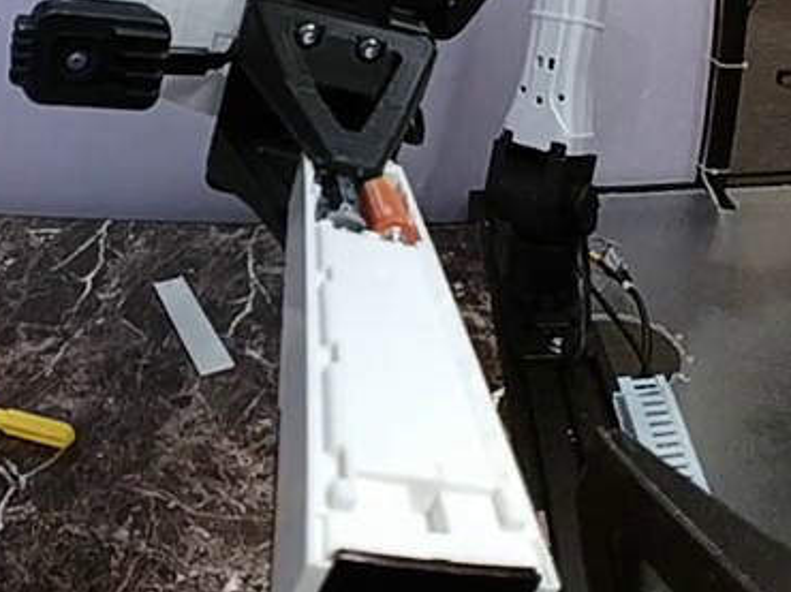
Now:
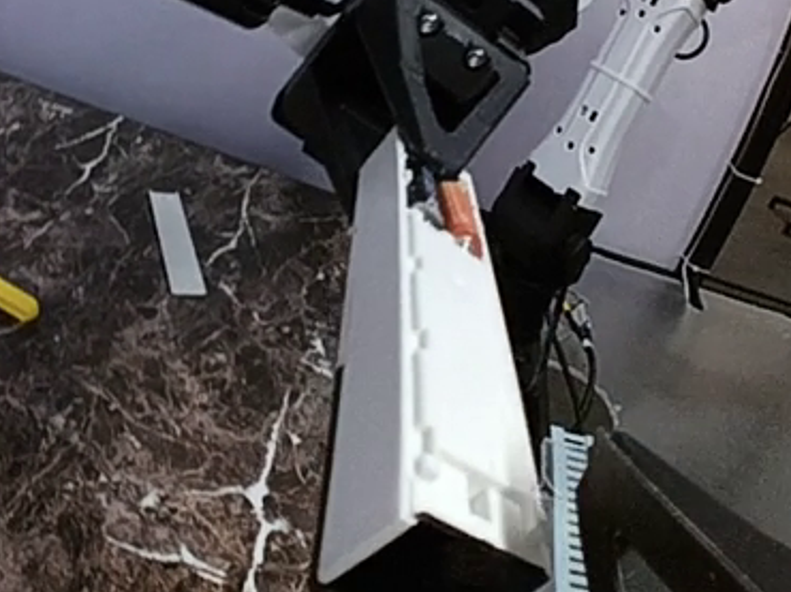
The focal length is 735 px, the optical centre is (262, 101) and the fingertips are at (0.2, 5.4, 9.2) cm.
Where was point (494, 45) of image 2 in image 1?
[387, 29]
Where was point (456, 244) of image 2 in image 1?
[382, 240]
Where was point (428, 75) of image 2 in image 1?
[321, 84]
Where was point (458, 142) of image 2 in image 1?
[369, 137]
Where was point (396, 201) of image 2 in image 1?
[305, 220]
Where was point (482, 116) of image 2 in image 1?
[392, 103]
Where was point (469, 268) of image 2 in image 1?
[399, 258]
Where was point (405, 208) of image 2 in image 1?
[313, 223]
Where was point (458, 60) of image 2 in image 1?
[352, 58]
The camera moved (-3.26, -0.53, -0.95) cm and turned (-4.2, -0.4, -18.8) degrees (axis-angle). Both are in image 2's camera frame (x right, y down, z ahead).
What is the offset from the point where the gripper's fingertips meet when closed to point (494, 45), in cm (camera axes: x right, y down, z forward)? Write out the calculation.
In image 1: (387, 29)
Lens distortion: too large to triangulate
Depth by eye ≈ 25.2 cm
Right of the camera ≈ 8.3 cm
Down from the camera ≈ -2.0 cm
From the fingertips = (right, down, depth) - fingertips = (8.3, -2.0, 25.2) - (0.2, 5.4, 9.2) = (8.1, -7.4, 16.0) cm
Between the fingers? no
